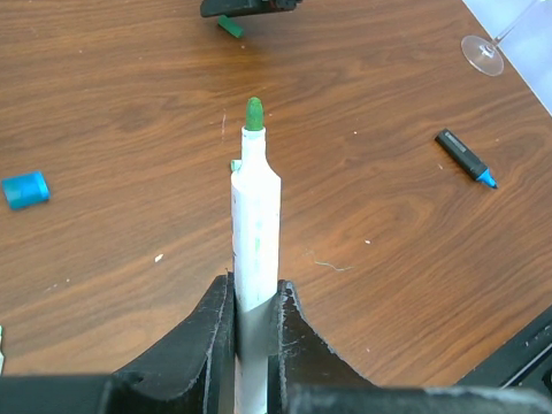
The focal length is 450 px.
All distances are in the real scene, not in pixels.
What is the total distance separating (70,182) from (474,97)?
0.55m

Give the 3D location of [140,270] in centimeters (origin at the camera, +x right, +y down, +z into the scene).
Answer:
(-11.4, 5.4, 37.7)

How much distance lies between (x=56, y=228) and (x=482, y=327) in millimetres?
427

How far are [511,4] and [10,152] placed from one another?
75.2 cm

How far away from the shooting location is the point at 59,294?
0.35 m

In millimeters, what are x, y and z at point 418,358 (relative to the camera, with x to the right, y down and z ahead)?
(137, 146, 428)

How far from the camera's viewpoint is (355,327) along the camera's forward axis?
421mm

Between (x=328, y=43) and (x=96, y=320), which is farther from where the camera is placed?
(x=328, y=43)

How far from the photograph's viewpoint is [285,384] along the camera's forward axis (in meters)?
0.07

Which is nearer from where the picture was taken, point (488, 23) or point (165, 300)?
point (165, 300)

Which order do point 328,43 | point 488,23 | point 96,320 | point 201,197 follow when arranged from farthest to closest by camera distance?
1. point 488,23
2. point 328,43
3. point 201,197
4. point 96,320

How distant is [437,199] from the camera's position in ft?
1.73

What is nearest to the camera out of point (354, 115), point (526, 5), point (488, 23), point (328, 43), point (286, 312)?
point (286, 312)

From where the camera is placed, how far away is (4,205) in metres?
0.36

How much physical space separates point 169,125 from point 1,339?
23.7cm

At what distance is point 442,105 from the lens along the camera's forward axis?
0.61 meters

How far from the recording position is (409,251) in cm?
48.2

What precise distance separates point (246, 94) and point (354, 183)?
0.508 feet

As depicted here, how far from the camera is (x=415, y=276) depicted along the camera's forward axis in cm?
46.9

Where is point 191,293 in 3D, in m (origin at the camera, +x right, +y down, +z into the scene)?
(-0.072, 0.074, 0.383)

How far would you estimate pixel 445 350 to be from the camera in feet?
1.45

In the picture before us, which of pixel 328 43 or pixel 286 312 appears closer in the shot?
pixel 286 312

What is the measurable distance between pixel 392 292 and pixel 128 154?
0.29 meters
